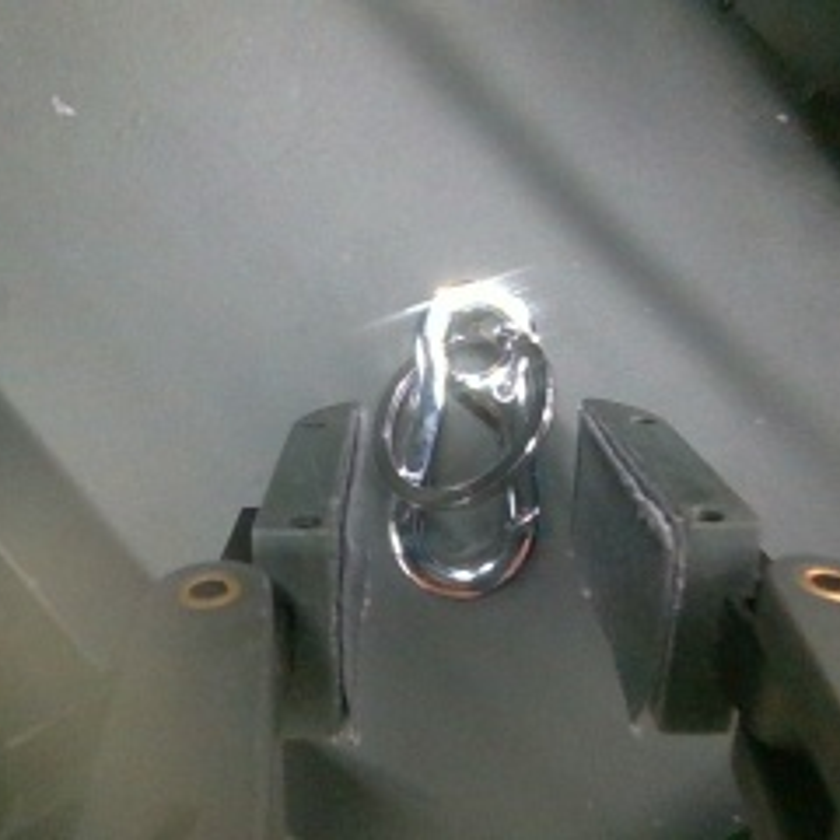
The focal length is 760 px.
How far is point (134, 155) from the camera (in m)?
0.127
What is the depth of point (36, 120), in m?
0.127
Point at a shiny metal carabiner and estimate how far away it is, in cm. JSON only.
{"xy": [481, 365], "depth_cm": 10.7}
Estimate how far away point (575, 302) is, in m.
0.125
